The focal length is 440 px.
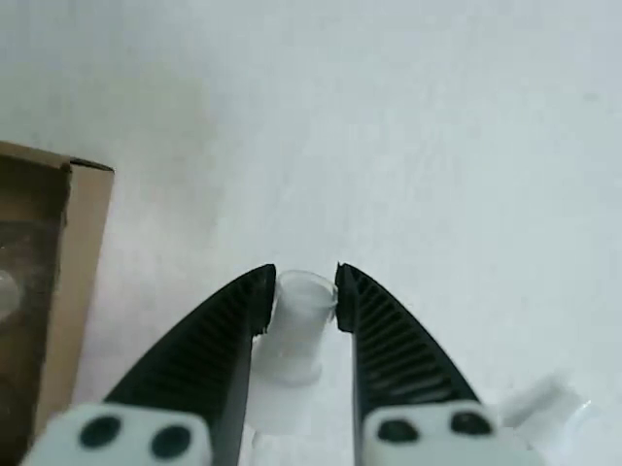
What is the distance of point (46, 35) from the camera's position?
0.211 meters

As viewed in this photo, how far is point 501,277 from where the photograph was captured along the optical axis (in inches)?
9.65

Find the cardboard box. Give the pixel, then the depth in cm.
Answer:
(83, 252), 18.6 cm

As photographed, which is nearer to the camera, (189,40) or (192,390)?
(192,390)

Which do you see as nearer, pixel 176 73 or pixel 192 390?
pixel 192 390

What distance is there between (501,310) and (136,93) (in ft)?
0.733

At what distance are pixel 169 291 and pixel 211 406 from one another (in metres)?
0.145

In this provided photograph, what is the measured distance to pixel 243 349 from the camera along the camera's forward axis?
10.3 centimetres

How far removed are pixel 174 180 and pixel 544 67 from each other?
0.697 feet

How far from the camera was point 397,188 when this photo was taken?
237 mm

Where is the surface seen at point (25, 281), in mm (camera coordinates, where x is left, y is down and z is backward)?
(140, 23, -210)

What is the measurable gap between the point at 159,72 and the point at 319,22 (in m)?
0.086

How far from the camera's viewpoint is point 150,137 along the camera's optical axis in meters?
0.216

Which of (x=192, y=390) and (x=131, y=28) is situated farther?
(x=131, y=28)

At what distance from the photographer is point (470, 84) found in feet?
0.799

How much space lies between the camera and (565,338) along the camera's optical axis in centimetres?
25.3

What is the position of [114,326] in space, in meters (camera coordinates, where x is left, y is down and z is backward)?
(0.100, 0.046, -0.215)

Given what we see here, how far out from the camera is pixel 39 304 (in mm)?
212

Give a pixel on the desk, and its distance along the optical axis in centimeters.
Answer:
[437,146], 24.0 centimeters
